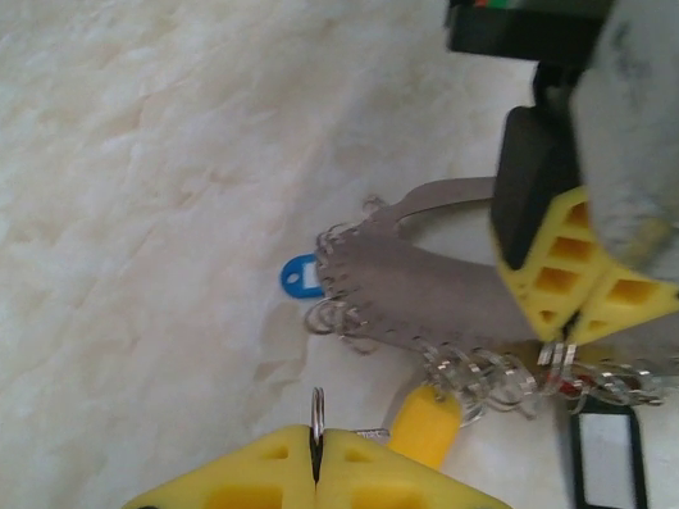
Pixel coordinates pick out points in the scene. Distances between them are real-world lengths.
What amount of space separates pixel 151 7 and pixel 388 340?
0.334 meters

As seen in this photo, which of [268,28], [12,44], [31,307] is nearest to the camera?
[31,307]

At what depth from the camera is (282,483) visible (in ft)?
0.230

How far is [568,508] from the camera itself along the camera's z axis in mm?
175

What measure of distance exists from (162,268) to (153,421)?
0.260 ft

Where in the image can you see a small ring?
[317,408]

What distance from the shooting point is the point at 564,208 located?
0.400ft

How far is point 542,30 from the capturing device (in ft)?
0.335

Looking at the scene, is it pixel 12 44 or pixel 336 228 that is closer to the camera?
pixel 336 228

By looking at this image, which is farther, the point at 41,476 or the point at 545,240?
the point at 41,476

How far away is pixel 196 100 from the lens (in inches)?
12.61

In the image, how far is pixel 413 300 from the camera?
0.208m

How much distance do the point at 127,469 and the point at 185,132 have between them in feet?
0.639

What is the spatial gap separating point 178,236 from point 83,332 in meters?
0.068

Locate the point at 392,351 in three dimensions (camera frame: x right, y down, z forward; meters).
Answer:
(0.022, 0.041, 0.214)

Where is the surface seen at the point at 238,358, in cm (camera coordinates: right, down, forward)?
(-4.6, 4.7, 22.5)

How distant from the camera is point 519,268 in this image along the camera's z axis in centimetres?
13.7

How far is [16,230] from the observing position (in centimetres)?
29.2
